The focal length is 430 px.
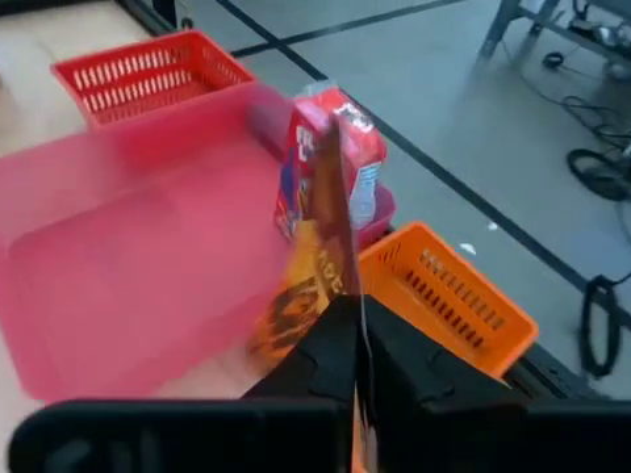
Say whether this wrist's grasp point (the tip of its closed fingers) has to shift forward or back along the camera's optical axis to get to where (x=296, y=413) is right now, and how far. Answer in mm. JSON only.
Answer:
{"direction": "back", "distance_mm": 75}

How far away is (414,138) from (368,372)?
1889 mm

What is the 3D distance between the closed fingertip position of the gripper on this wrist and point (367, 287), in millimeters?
221

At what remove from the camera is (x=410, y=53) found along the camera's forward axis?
7.725 ft

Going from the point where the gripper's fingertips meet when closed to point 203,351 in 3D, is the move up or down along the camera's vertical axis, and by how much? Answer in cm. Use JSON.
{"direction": "down", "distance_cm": 5.6}

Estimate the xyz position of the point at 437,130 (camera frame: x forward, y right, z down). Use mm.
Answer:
(1929, 548, -477)

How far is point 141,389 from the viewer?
0.26 m

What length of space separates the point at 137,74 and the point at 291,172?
22.3cm

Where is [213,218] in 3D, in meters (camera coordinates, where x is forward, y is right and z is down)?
(0.363, -0.087, -0.015)

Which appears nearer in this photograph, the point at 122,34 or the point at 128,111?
the point at 128,111

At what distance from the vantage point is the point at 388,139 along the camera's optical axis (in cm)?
183.5

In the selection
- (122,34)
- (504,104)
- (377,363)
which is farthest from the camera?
(504,104)

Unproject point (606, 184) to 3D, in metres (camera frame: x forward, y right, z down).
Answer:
(1.840, 1.256, -0.224)

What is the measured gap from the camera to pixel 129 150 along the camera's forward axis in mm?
338

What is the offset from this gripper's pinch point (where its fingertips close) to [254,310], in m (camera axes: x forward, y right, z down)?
(0.173, -0.050, 0.030)

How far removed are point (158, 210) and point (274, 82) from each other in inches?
69.98

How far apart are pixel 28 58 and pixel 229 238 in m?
0.34

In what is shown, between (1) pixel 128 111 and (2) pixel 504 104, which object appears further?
(2) pixel 504 104

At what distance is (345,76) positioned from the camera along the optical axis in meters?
2.10

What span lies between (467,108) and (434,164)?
1.695ft

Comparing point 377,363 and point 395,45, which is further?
point 395,45

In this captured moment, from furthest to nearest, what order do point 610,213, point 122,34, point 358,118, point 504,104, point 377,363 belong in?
point 504,104 → point 610,213 → point 122,34 → point 358,118 → point 377,363

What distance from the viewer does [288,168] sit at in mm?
315

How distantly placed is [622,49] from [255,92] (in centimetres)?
251.5

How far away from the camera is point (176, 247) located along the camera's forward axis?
33.9 cm

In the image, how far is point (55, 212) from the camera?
322 mm

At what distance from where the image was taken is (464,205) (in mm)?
1641
